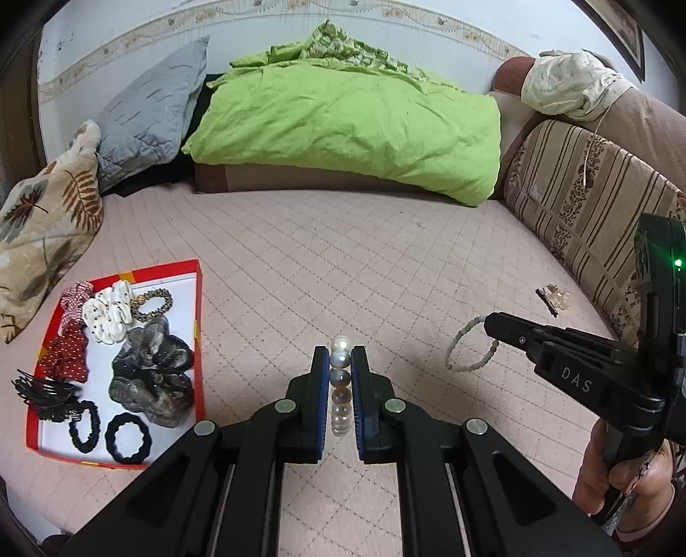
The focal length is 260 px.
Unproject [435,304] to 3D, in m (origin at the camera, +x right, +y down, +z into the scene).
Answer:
(0.132, 0.023, 0.350)

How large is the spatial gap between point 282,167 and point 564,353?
597 millimetres

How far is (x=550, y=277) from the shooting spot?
42.5 cm

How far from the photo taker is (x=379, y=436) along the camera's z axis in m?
0.069

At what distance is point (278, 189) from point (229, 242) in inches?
9.46

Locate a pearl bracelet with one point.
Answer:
(341,388)

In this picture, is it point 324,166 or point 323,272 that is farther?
point 324,166

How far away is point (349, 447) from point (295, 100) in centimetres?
57.0

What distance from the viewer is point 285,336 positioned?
0.291 metres

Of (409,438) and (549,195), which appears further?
(549,195)

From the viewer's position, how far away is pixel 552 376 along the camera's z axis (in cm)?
9.1

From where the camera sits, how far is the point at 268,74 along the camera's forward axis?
0.413 metres

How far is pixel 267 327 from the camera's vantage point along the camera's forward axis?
0.298 meters

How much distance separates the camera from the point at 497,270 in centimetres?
41.8

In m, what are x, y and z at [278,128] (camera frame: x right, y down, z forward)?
(-0.122, -0.310, 0.438)

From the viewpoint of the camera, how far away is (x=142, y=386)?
16.7cm

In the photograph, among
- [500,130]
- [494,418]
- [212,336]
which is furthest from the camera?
[500,130]

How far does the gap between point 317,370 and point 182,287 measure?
299 mm
